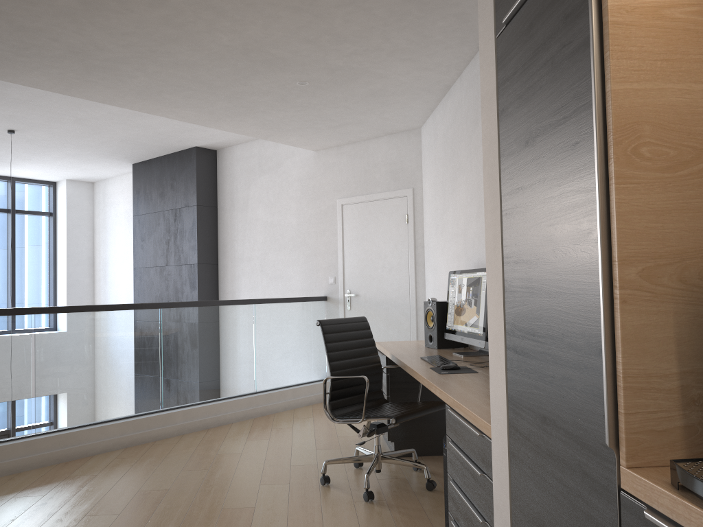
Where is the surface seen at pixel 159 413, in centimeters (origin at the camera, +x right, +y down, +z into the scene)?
(-156, 122, 495)

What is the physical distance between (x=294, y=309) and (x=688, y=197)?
17.3 feet

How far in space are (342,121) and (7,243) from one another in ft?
21.4

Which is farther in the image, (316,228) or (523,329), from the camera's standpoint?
(316,228)

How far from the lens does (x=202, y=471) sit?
400 centimetres

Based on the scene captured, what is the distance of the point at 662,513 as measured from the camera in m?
0.99

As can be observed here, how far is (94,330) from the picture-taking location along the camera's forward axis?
4.61m

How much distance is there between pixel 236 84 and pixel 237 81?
78mm

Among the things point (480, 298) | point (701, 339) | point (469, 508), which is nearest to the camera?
point (701, 339)

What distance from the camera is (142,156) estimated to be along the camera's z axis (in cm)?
810

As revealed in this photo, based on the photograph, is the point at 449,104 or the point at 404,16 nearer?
the point at 404,16

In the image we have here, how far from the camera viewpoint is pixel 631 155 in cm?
113

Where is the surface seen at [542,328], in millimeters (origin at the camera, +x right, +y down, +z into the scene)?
(460, 157, 1470)

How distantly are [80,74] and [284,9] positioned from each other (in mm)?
1755

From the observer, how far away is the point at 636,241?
44.1 inches

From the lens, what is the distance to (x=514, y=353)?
1.66 m

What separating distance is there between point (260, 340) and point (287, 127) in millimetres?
2043

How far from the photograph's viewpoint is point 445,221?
4.91 meters

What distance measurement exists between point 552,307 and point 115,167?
333 inches

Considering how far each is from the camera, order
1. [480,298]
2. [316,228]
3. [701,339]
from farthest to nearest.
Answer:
[316,228]
[480,298]
[701,339]

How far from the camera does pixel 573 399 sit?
131 cm

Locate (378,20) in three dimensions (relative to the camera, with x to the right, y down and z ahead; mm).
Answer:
(154, -1380, 3452)

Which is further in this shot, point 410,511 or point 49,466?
point 49,466
